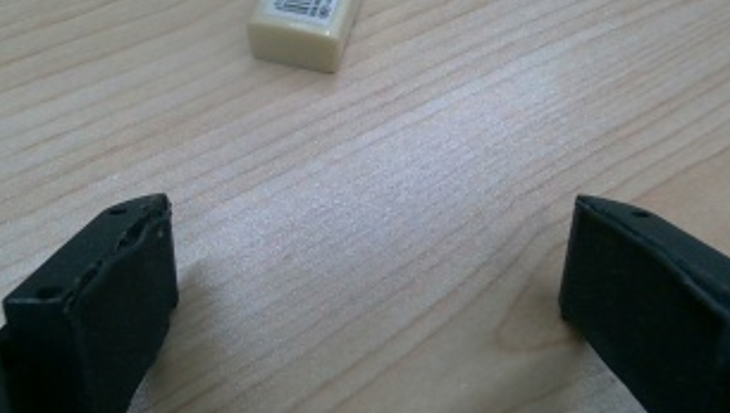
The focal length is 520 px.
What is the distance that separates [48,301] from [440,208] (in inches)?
3.16

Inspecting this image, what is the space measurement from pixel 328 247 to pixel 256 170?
0.081ft

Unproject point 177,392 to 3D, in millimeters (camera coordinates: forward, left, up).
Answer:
(94, 35, -35)

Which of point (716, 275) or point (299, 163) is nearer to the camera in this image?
point (716, 275)

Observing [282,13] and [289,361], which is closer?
[289,361]

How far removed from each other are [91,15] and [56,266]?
0.099 metres

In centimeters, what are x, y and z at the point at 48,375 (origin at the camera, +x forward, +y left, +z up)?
(6.0, 3.9, -2.1)

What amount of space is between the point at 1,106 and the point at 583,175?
140mm

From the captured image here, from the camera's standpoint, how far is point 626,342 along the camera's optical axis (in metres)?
0.080

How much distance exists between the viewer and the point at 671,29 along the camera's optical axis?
14.8cm

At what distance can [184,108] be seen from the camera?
123 mm

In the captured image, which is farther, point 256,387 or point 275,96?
point 275,96

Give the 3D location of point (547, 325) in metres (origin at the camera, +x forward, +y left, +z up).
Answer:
(0.106, -0.036, -0.024)

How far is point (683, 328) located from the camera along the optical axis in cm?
6.9

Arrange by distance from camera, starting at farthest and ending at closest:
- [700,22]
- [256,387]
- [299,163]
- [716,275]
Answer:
[700,22]
[299,163]
[256,387]
[716,275]

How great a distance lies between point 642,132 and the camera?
0.131 metres

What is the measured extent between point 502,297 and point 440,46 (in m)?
0.068

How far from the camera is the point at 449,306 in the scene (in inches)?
4.19

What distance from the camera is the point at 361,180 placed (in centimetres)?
11.8

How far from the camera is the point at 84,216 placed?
108 millimetres

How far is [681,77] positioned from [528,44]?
0.039m

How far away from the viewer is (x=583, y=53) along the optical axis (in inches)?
5.55

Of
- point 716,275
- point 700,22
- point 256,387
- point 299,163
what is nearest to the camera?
point 716,275
